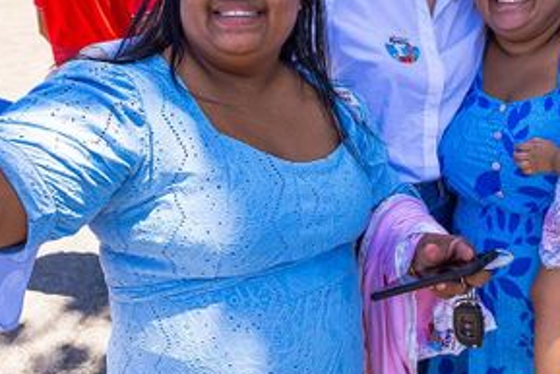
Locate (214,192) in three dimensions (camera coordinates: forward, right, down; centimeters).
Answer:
(122, -12, 1)

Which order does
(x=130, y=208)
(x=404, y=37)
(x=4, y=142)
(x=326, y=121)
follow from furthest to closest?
(x=404, y=37) → (x=326, y=121) → (x=130, y=208) → (x=4, y=142)

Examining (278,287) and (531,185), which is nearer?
(278,287)

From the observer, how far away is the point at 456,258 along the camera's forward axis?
1.54 meters

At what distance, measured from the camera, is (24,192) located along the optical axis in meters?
1.03

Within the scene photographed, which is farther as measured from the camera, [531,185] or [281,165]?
[531,185]

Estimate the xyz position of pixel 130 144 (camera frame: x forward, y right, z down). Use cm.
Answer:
(113, -25, -8)

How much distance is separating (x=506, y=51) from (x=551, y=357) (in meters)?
0.89

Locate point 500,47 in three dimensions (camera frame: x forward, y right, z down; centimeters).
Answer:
(180, 67, -42)

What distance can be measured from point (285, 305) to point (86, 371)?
2250mm

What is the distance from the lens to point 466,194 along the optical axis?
1834 millimetres

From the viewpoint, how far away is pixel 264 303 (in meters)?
1.34

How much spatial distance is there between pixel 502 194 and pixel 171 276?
3.20 feet

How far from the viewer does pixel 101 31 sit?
12.8 feet

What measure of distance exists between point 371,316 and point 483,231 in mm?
414

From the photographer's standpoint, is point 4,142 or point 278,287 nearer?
point 4,142

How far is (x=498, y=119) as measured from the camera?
1.70 meters

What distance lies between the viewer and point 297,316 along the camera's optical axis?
4.57 feet

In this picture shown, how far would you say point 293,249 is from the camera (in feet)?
4.39

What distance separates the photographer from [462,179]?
5.95 feet

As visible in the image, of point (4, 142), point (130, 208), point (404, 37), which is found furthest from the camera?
point (404, 37)

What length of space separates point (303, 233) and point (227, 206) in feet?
0.64

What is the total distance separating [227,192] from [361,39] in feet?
2.69
